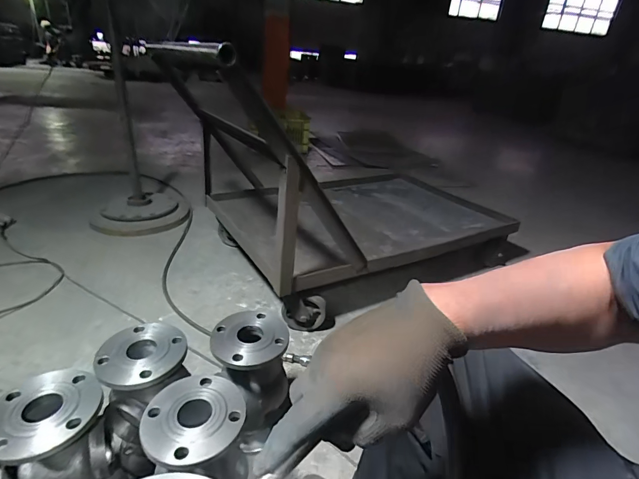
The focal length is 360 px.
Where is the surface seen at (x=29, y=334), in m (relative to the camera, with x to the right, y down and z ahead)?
(-0.838, 0.275, 1.043)

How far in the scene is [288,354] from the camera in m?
1.037

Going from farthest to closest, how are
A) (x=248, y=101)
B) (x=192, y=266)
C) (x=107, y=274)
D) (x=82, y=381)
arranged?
1. (x=192, y=266)
2. (x=107, y=274)
3. (x=248, y=101)
4. (x=82, y=381)

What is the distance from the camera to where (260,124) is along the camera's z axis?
75.4cm

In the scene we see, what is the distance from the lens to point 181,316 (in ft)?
3.796

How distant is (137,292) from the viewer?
125.2 centimetres

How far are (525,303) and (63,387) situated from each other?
680 millimetres

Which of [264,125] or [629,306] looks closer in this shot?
[629,306]

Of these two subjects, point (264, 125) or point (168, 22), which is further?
point (168, 22)

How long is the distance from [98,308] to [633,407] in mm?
1606

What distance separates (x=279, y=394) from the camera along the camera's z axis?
805 mm

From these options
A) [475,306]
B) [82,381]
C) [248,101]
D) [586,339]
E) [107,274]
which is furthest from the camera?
[107,274]

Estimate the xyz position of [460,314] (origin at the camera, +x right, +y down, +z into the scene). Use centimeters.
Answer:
(10.4, 5.6, 26.7)

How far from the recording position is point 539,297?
0.994 ft

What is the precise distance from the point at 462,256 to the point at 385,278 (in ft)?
1.326

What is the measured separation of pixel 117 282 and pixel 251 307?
1.627 ft

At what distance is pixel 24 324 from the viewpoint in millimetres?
1059

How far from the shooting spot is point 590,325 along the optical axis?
310mm

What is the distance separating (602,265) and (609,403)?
0.973 metres

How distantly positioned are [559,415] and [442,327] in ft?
0.984

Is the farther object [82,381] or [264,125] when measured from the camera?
[264,125]

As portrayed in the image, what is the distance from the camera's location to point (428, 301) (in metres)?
0.276

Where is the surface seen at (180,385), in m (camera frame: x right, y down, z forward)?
(-0.234, 0.245, 0.605)
